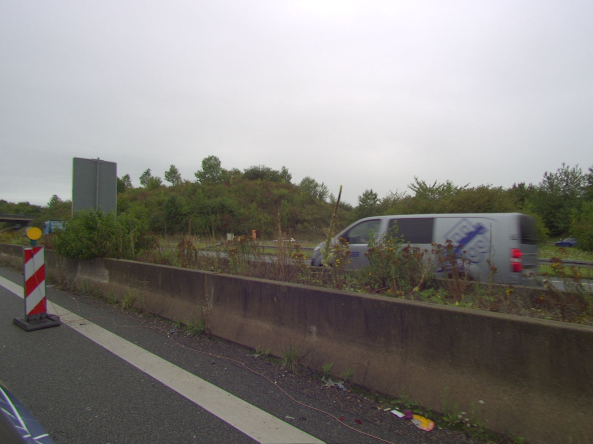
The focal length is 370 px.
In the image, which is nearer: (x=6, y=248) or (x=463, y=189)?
(x=6, y=248)

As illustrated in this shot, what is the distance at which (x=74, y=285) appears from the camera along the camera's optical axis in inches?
353

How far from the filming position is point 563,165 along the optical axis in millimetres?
61762

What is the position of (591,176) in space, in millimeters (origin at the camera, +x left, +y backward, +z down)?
(-47587, -58630, -7182)

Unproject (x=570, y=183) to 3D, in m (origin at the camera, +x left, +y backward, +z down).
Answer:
(-46.48, -61.75, -6.38)

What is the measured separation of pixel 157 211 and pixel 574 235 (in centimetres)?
7747

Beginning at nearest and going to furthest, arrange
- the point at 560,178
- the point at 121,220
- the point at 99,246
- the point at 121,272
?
the point at 121,272 < the point at 99,246 < the point at 121,220 < the point at 560,178

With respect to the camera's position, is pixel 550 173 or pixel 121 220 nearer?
pixel 121 220

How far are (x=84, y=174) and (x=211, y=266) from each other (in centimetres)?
683

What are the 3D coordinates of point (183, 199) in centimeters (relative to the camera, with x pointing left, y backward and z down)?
(2334, -7672, -441)

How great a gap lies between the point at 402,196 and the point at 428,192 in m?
6.72

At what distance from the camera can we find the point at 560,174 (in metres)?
63.8

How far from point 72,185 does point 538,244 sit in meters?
12.2

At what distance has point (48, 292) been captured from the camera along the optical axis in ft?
28.6

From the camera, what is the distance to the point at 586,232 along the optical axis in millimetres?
5713

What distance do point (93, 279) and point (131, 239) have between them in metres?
1.17

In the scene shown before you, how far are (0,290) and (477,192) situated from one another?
36.0 m

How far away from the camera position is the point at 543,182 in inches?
2628

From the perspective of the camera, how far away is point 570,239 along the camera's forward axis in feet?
19.1

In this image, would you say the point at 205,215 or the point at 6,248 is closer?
the point at 6,248

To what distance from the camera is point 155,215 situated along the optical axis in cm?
7235

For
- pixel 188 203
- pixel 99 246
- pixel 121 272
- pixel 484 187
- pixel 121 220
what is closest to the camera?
pixel 121 272

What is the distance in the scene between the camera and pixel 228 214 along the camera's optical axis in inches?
2875
